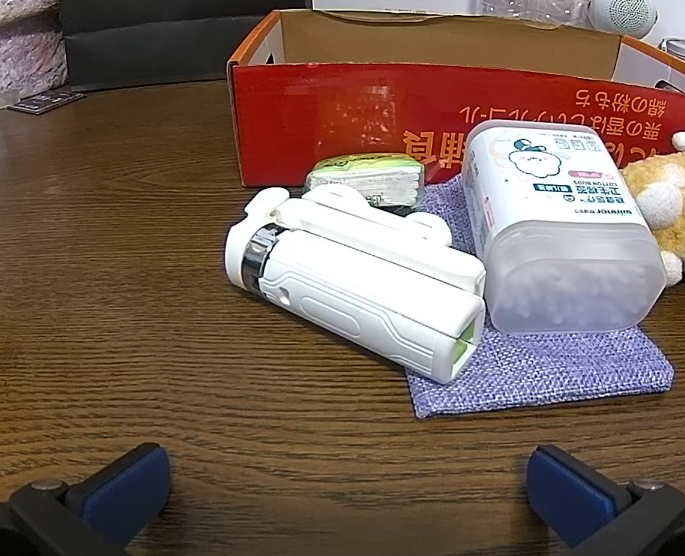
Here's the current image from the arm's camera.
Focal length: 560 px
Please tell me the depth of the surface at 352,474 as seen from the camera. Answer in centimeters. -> around 15.5 cm
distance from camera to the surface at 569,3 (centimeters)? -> around 52.1 cm
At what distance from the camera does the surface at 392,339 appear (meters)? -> around 0.175 m
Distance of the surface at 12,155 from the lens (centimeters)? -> around 38.6 cm
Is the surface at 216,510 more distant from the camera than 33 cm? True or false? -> false
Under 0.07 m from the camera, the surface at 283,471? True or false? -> false
